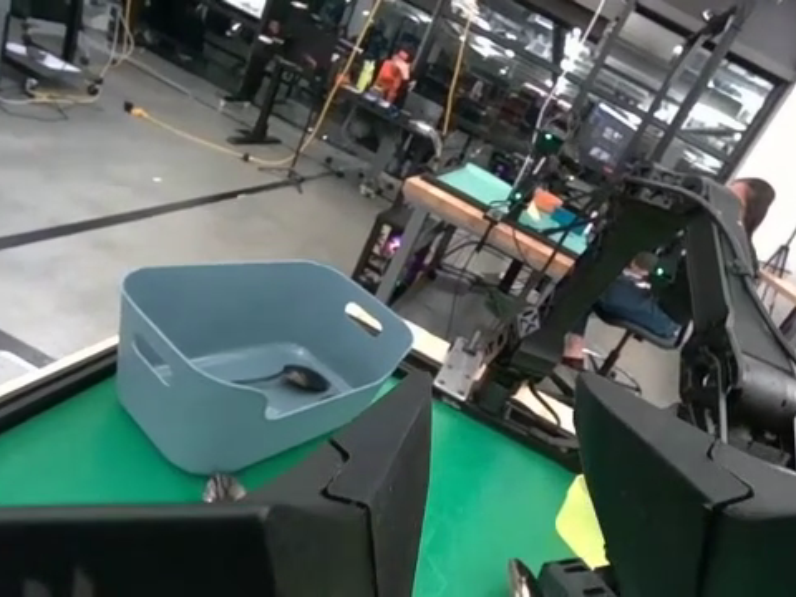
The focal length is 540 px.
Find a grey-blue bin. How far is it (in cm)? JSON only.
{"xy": [226, 320], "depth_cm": 58.7}
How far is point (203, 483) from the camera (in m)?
0.453
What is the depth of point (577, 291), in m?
0.647
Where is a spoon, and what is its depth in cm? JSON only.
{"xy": [304, 378], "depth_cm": 62.3}
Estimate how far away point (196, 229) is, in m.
2.627
